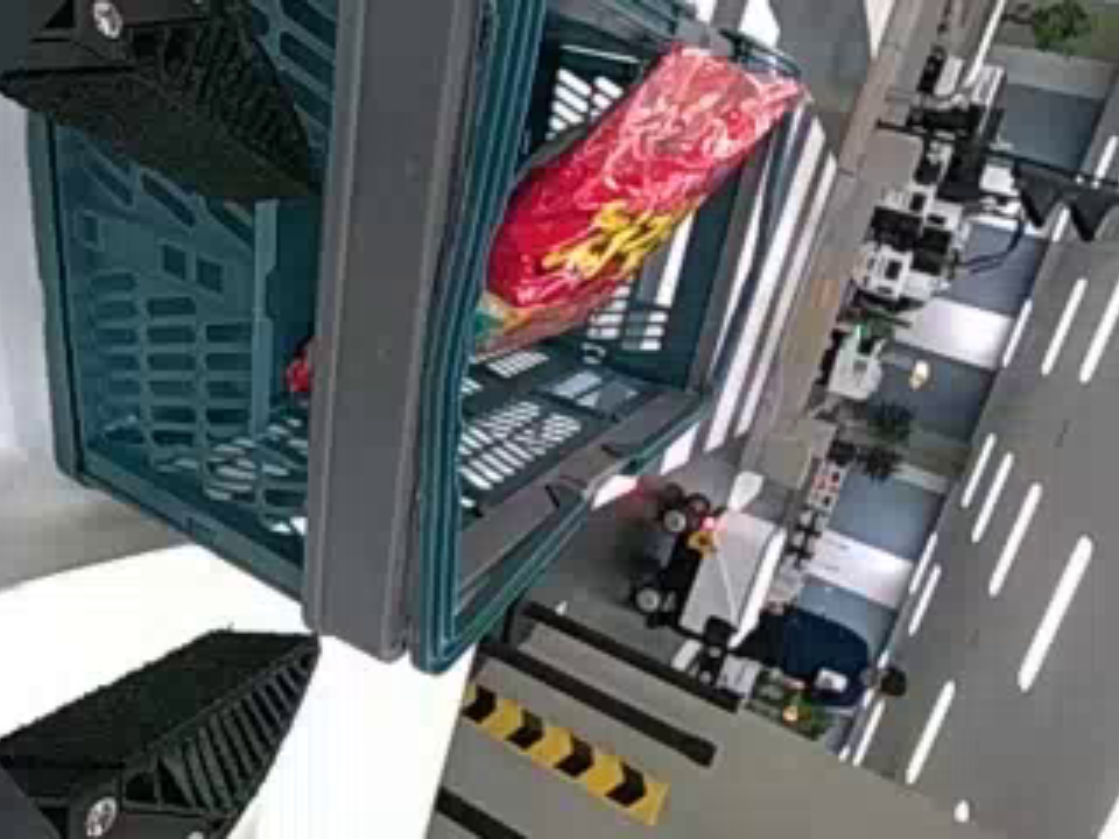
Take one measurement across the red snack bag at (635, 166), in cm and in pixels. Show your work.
Physical size ≈ 14.9 cm
Endpoints: (481, 331), (732, 63)
Size in pixels = sqrt((732 - 481)^2 + (331 - 63)^2) = 367 px
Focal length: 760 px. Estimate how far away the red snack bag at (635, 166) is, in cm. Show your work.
Distance = focal length * physical size / size in pixels = 760 * 14.9 / 367 = 30.9 cm
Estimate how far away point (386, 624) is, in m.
0.218
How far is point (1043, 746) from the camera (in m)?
4.976
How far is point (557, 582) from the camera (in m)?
3.275
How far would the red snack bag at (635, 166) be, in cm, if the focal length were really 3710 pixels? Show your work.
Distance = focal length * physical size / size in pixels = 3710 * 14.9 / 367 = 150.6 cm
